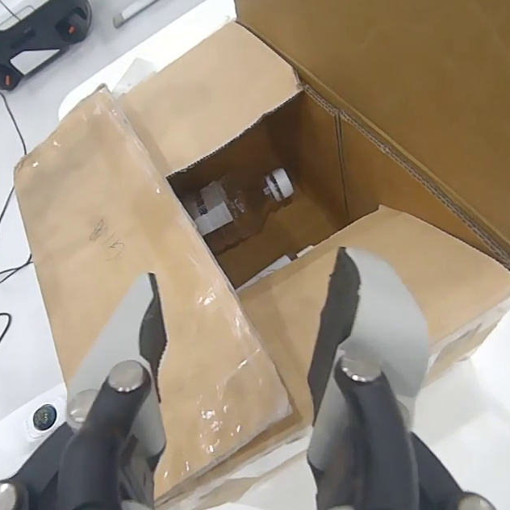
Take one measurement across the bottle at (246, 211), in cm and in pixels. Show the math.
Real span ~ 6.8 cm
Edge pixels: (227, 176), (258, 231)
Span in the image = sqrt((258 - 227)**2 + (231 - 176)**2) = 63 px
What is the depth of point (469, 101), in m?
0.154
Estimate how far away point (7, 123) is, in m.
1.813
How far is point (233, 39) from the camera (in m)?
0.310
